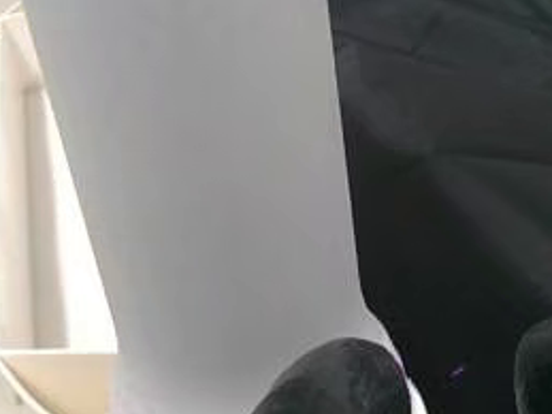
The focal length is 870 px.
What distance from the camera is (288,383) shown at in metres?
0.083

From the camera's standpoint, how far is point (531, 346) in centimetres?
9.4

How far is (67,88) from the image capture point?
0.115 metres

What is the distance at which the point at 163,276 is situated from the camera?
4.80 inches

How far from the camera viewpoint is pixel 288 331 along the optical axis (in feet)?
0.407

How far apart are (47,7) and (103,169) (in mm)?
21

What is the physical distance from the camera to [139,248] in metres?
0.122

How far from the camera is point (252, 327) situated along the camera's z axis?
0.402 ft

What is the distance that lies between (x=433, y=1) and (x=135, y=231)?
37.9 centimetres

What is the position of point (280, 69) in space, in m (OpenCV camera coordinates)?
(0.001, -0.017, 0.113)

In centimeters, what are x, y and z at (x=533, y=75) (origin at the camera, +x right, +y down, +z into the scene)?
(11.4, -5.9, 37.8)

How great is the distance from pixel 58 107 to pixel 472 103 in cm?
26.2

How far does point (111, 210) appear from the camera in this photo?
122 mm

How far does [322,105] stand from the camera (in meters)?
0.119

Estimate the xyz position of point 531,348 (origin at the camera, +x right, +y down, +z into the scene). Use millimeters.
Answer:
(29, 16, 94)
